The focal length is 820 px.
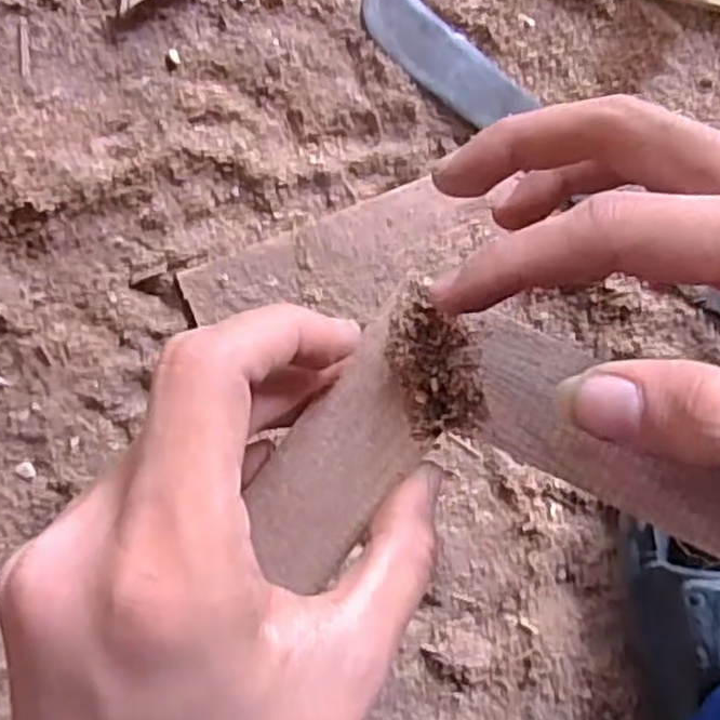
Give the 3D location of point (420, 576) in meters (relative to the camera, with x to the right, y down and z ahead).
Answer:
(0.015, 0.054, 0.210)

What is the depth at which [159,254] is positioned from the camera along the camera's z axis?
0.369 meters

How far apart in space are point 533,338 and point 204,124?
0.207 m

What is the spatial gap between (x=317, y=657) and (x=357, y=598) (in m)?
0.019

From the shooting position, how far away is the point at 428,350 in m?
0.228

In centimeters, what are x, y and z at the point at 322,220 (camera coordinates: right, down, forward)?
(-1.7, -6.6, 37.8)

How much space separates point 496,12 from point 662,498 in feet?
0.844

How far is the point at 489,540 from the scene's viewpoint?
1.371 feet

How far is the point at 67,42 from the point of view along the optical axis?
13.58 inches

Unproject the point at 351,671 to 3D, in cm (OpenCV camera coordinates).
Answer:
(-0.2, 6.8, 18.8)

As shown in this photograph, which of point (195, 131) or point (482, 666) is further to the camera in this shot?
point (482, 666)

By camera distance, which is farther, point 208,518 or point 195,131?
point 195,131

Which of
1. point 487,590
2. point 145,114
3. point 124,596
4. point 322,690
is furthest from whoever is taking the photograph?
point 487,590

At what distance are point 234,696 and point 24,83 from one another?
28.5cm

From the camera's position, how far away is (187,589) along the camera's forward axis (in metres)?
0.151

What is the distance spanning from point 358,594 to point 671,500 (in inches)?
3.54

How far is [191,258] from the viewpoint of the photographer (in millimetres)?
370

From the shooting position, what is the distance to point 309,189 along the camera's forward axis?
0.376 m

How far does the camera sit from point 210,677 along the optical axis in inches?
6.14

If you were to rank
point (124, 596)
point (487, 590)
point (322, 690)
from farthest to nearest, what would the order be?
point (487, 590), point (322, 690), point (124, 596)

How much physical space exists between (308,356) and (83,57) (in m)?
0.232

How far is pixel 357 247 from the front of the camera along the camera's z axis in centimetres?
38.1

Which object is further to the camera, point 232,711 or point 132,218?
point 132,218
